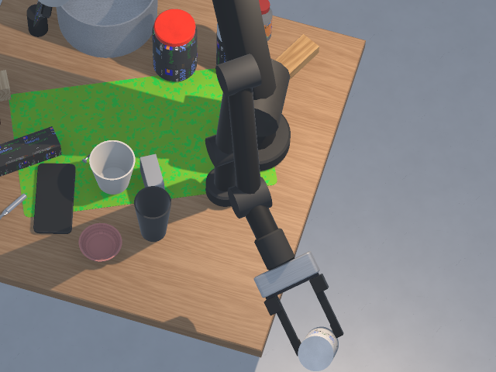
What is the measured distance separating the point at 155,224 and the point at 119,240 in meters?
0.093

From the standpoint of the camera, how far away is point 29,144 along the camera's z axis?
4.280 meters

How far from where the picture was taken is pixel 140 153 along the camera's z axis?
14.172 ft

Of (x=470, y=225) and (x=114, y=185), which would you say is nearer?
(x=114, y=185)

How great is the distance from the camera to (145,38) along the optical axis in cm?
442.5

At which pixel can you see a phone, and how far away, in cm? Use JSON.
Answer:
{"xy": [54, 198], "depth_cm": 425.8}

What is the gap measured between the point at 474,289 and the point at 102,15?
1.028 meters

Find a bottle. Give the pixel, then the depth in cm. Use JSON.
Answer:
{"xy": [318, 349], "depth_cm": 385.1}

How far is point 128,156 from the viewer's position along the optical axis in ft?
13.948

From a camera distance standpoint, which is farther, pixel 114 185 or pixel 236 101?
pixel 114 185

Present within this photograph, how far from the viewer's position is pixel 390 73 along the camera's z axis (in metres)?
5.126

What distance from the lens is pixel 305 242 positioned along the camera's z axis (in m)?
4.914

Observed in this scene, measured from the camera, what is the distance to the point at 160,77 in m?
4.394

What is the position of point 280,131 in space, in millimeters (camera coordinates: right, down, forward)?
(62, -103, 4309)

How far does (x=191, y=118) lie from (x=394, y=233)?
74.6 cm

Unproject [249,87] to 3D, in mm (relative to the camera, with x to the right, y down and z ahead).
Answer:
(3, -166, 3848)

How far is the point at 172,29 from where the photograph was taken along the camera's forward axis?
429.1cm

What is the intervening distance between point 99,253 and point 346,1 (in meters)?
1.248
